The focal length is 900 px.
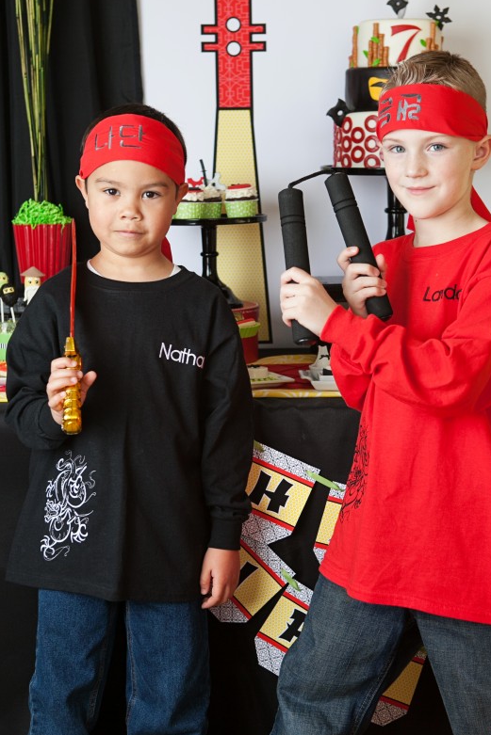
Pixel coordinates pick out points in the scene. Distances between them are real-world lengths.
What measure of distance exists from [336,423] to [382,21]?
3.24 ft

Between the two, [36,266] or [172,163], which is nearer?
[172,163]

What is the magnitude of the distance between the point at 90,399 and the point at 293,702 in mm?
556

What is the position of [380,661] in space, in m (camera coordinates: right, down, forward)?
(0.20, 0.44, 1.36)

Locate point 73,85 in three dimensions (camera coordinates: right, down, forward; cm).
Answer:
(-43, -70, 222)

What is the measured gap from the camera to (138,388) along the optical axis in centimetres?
140

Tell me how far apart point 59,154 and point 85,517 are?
1170 millimetres

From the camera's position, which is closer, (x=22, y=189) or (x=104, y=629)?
(x=104, y=629)

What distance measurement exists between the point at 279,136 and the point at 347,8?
36 cm

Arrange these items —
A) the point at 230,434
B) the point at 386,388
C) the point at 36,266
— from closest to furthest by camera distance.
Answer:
the point at 386,388 → the point at 230,434 → the point at 36,266

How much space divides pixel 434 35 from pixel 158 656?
1472 mm

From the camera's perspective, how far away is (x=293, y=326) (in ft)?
4.22

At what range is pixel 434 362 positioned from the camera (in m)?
1.20

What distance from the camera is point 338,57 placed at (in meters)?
2.26

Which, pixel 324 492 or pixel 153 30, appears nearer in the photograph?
pixel 324 492

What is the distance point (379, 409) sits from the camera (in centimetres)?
133

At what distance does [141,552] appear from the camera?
139 centimetres

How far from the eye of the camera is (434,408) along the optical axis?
1.21 metres

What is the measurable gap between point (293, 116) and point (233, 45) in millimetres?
233

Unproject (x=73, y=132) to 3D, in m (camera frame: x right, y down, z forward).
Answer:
(-0.43, -0.59, 2.24)

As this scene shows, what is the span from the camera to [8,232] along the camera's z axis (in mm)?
2246

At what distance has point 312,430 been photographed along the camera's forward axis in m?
1.65

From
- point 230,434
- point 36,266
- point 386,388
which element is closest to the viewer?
point 386,388
